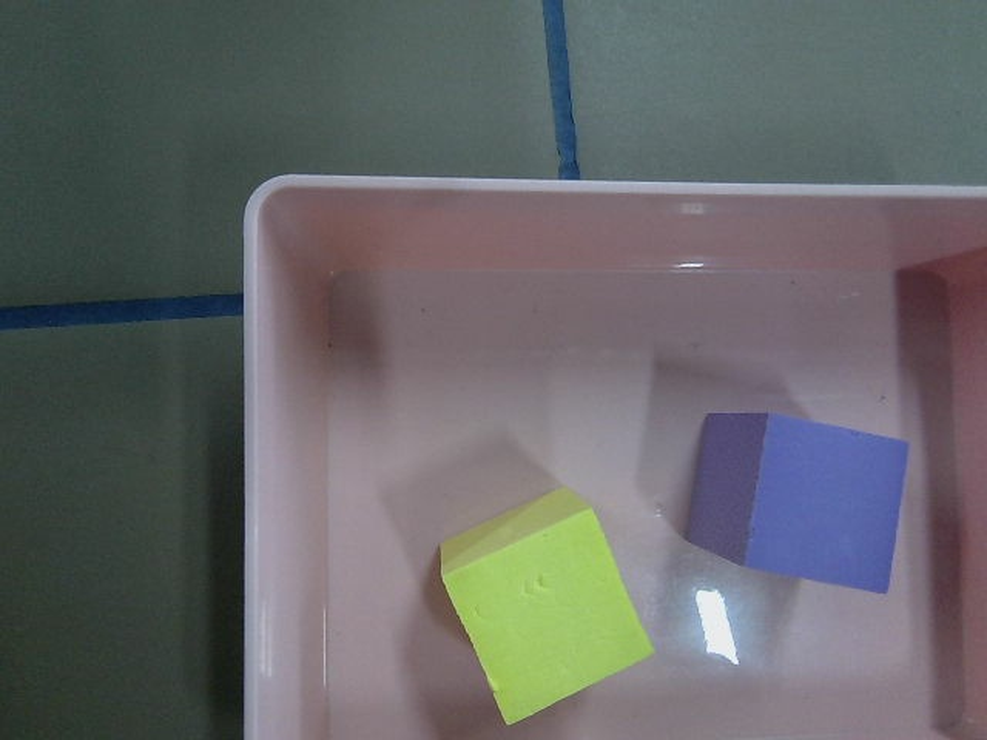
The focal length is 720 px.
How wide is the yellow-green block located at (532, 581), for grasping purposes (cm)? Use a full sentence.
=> To grasp the yellow-green block located at (532, 581), the gripper must open about 6.2 cm.
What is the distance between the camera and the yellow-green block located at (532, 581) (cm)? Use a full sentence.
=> The yellow-green block located at (532, 581) lies at roughly 27.5 cm from the camera.
